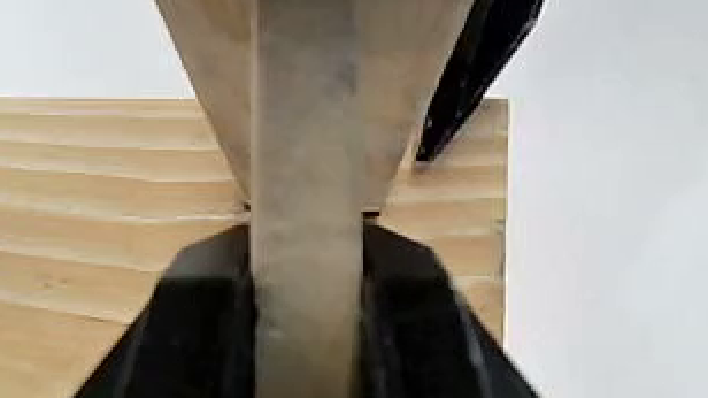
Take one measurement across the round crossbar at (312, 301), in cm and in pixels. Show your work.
True span: about 1.1 cm
Opposite edges: (256, 301), (359, 301)
Span in the image = 359 - 256 = 103 px
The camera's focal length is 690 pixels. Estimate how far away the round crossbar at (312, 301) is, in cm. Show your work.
Depth = focal length * true span / span in the image = 690 * 1.1 / 103 = 7.4 cm
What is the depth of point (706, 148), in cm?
23.9
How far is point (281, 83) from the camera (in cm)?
7.6
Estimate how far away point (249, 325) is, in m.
0.07
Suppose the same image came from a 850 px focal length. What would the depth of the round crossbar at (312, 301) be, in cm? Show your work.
Depth = focal length * true span / span in the image = 850 * 1.1 / 103 = 9.1 cm
